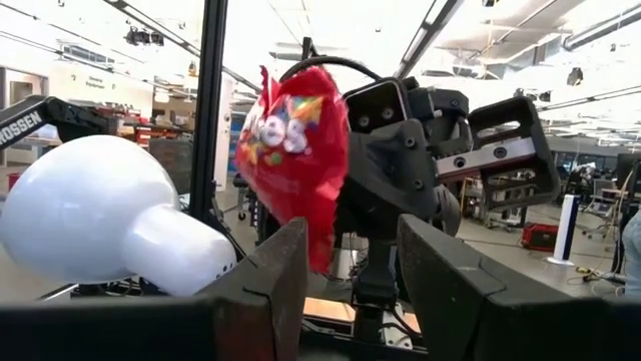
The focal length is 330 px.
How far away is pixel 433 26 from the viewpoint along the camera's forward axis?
12.439ft

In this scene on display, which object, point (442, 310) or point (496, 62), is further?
point (496, 62)

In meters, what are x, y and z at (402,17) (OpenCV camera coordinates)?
(1.096, -2.123, 4.314)

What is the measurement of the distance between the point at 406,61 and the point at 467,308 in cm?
497.5

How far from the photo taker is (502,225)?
5.806 m

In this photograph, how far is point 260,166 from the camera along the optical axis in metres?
0.117

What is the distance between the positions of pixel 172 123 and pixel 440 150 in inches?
208.86

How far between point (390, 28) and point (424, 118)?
4.897m

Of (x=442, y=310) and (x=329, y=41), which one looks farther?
(x=329, y=41)

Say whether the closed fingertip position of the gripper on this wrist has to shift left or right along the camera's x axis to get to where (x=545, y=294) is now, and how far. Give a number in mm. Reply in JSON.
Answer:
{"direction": "right", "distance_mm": 31}

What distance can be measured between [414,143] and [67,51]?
5.780 meters

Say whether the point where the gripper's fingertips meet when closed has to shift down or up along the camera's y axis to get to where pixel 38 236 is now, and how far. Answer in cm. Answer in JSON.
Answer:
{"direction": "down", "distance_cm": 2.4}

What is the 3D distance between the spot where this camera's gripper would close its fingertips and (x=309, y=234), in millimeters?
14

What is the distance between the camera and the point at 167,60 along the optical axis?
198.15 inches

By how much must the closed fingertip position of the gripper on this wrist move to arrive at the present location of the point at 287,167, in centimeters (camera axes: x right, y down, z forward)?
(-2.1, -2.2, 0.3)

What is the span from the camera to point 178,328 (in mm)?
34

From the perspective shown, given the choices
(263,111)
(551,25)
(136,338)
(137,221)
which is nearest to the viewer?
(136,338)

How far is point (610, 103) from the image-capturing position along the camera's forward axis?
4471mm

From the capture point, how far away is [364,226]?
7.21 inches

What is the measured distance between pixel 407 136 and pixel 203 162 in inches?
21.79

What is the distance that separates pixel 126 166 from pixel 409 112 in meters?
0.221

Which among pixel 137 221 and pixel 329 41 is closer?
pixel 137 221

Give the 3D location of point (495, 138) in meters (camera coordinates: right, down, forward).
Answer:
(0.099, -0.022, 0.182)

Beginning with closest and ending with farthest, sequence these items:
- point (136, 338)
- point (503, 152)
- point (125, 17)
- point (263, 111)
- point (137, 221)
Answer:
point (136, 338) → point (263, 111) → point (503, 152) → point (137, 221) → point (125, 17)

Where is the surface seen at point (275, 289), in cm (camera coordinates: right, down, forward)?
(-0.9, 2.3, 6.5)

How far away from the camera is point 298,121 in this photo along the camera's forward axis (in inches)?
4.31

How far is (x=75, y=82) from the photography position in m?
4.476
